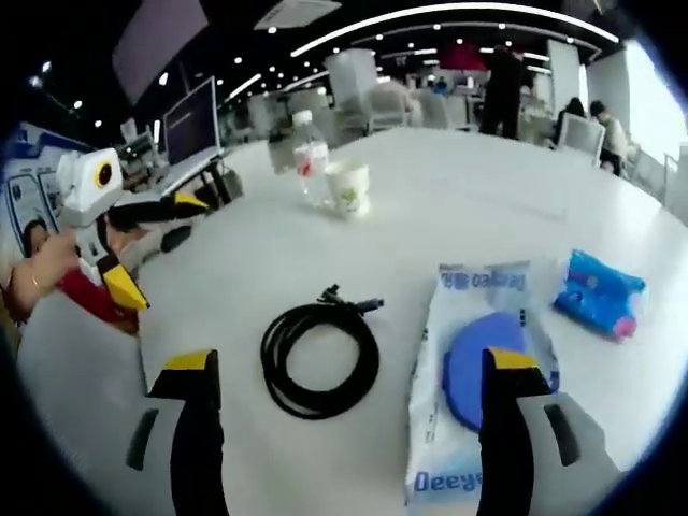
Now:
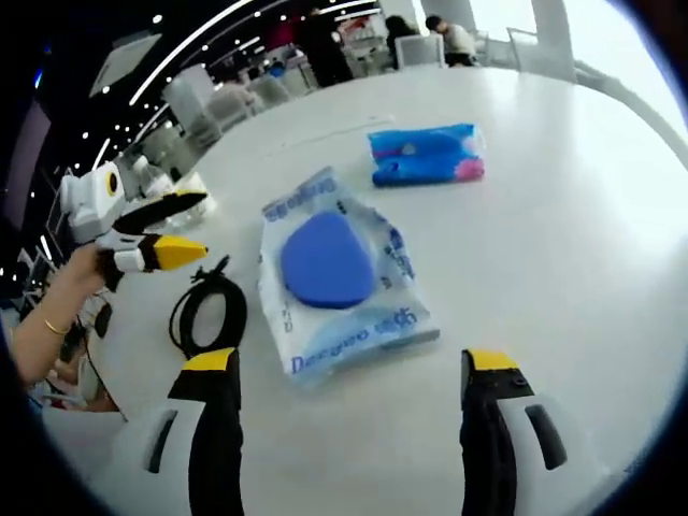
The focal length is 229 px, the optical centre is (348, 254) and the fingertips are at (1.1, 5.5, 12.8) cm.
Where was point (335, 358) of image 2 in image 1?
[466, 494]
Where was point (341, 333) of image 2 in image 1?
[478, 467]
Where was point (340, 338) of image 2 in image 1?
[474, 470]
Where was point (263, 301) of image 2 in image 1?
[414, 393]
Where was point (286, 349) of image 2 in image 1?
[417, 460]
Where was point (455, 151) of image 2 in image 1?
[621, 302]
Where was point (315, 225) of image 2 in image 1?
[495, 325]
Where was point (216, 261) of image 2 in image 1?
[363, 298]
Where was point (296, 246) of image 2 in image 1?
[468, 341]
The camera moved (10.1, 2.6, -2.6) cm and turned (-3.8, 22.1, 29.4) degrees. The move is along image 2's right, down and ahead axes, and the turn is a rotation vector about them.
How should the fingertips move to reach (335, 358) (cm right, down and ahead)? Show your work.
Same point in image 1: (466, 494)
Lens distortion: too large to triangulate
Estimated depth ≈ 12.3 cm
Right of the camera ≈ -0.7 cm
Down from the camera ≈ 6.1 cm
From the fingertips = (right, down, depth) - fingertips = (-0.7, 6.1, 12.3) - (1.1, 5.5, 12.8) = (-1.8, 0.6, -0.5) cm
Between the fingers? yes
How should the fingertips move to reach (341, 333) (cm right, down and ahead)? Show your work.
Same point in image 1: (478, 467)
Lens distortion: too large to triangulate
Estimated depth ≈ 14.8 cm
Right of the camera ≈ -0.5 cm
Down from the camera ≈ 5.4 cm
From the fingertips = (right, down, depth) - fingertips = (-0.5, 5.4, 14.8) - (1.1, 5.5, 12.8) = (-1.6, -0.1, 2.0) cm
Between the fingers? no
